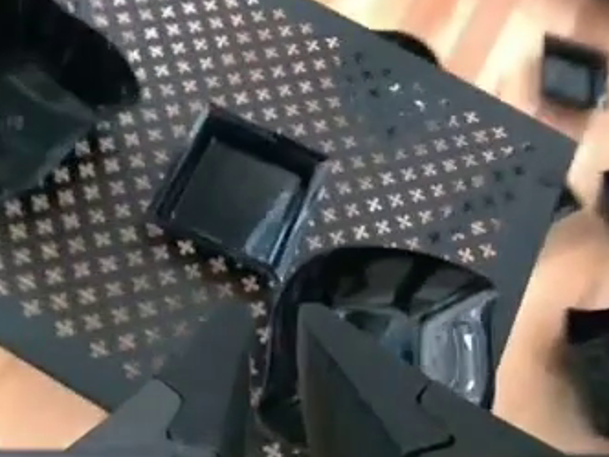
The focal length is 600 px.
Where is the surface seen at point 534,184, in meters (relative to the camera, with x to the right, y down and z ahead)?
(0.112, -0.022, 0.310)

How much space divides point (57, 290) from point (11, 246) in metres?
0.027

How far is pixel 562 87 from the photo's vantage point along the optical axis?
0.544 metres

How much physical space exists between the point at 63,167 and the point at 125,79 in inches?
1.94

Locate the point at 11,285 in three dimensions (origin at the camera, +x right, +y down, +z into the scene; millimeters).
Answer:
(-119, 23, 228)

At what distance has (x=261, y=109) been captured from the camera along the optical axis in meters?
0.287

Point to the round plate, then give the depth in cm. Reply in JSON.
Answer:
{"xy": [406, 322], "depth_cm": 24.4}

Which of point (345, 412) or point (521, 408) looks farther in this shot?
point (521, 408)

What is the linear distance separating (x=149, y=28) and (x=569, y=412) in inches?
14.83

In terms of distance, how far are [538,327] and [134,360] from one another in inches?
12.93

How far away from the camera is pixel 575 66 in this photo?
1.817 ft

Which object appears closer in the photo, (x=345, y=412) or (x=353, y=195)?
(x=345, y=412)

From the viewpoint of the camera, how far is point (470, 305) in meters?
0.252

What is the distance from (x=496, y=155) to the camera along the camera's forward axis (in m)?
0.310

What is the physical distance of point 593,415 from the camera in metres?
0.428

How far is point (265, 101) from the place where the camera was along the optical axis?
289 millimetres

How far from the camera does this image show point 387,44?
319 mm

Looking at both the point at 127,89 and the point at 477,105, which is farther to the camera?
the point at 477,105
